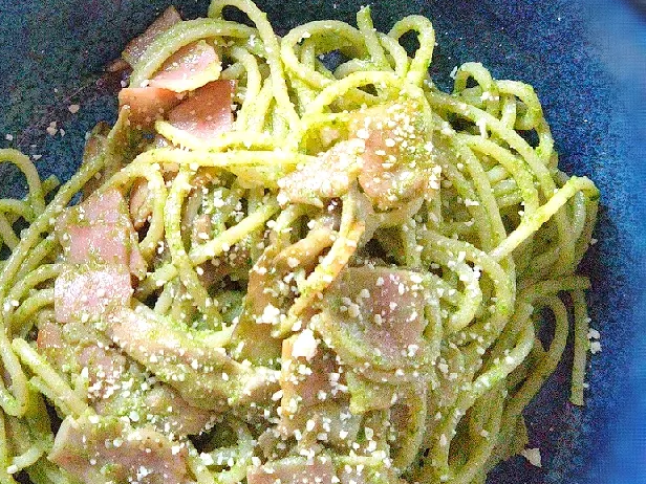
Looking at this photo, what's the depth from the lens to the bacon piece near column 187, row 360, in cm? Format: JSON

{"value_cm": 44.4}

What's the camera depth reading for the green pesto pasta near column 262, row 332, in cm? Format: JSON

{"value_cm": 44.9}

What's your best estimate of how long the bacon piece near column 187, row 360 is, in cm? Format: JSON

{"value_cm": 4.0}

